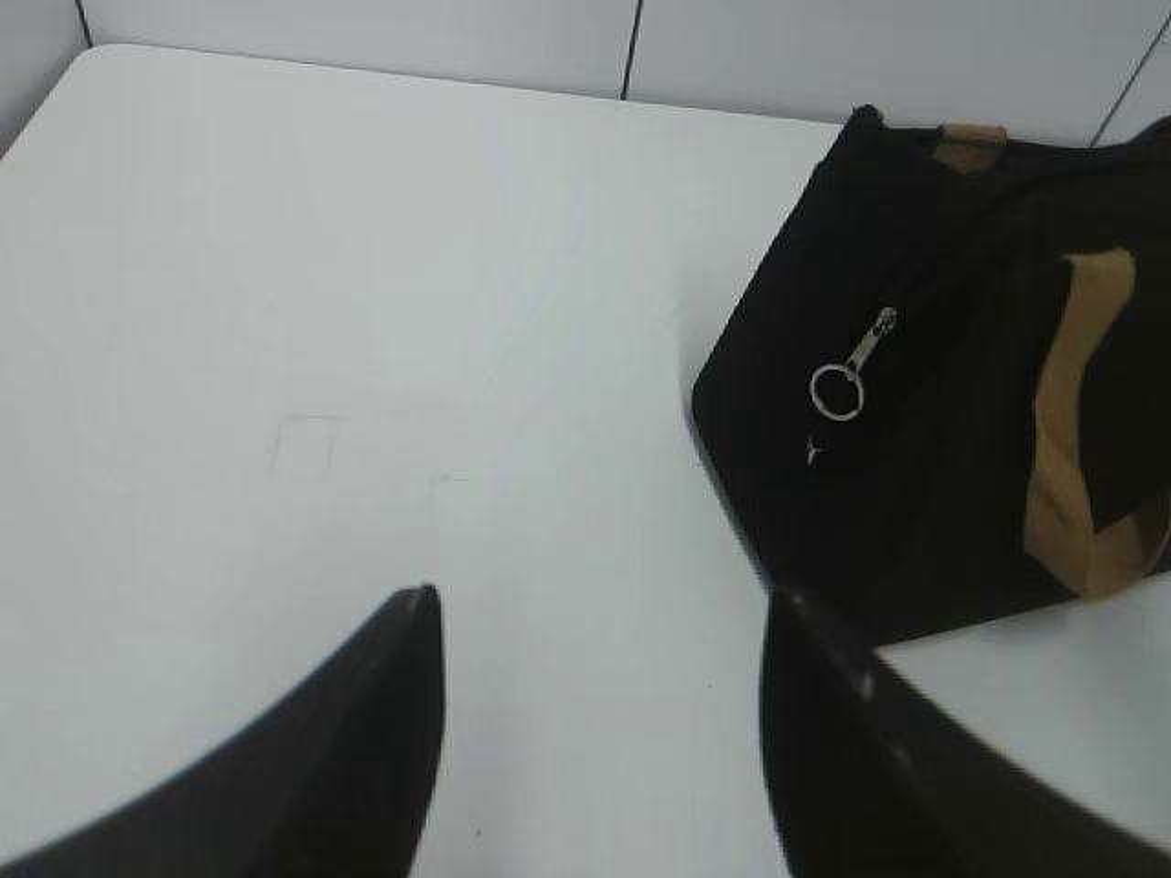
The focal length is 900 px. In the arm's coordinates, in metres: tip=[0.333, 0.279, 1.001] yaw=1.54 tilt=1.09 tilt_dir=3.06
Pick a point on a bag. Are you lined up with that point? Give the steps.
Bag: at (915, 441)
Where the gripper would land if lowered vertically: below the image
Error right in the image ~ 0.128 m
Error up in the image ~ 0.155 m
Image right, in the arm's axes = (cos(yaw), sin(yaw)) = (cos(1.54), sin(1.54)) = (0.031, 1.000)
Image up, in the arm's axes = (-sin(yaw), cos(yaw)) = (-1.000, 0.031)
Move = error right * image right + error up * image up = 0.128 * (0.031, 1.000) + 0.155 * (-1.000, 0.031) = (-0.151, 0.133) m
New position = tip + move = (0.333, 0.279) + (-0.151, 0.133) = (0.182, 0.412) m
Distance to move = sqrt((-0.151)**2 + 0.133**2) = 0.201 m
Lined up (within 0.02 m)? 0.201 >= 0.02, so no
